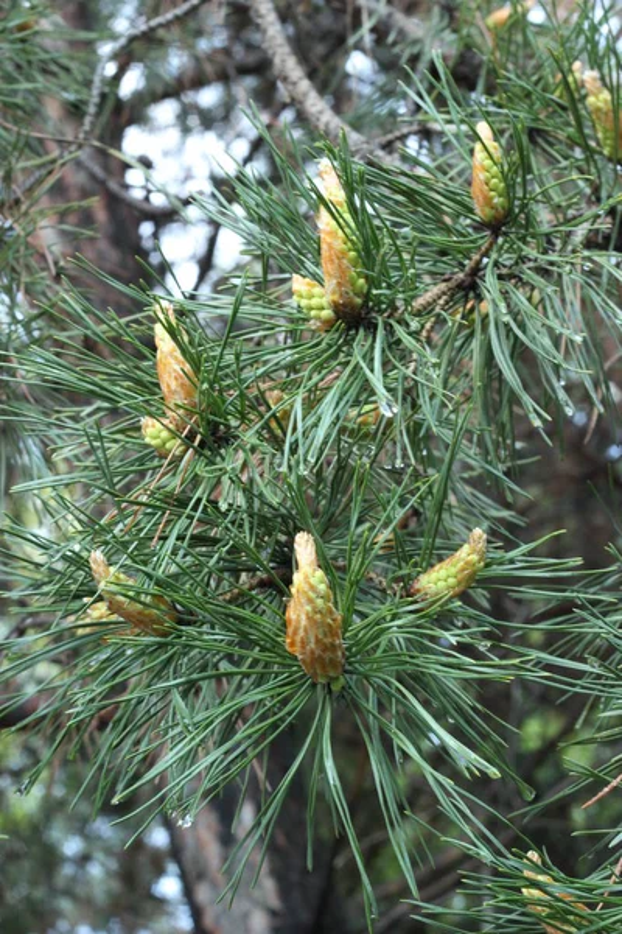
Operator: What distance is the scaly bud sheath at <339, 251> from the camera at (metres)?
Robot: The camera sees the scaly bud sheath at <339, 251> at a depth of 0.436 metres.
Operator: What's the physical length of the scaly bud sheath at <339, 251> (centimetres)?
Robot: Along its longest axis, the scaly bud sheath at <339, 251> measures 4.0 centimetres.
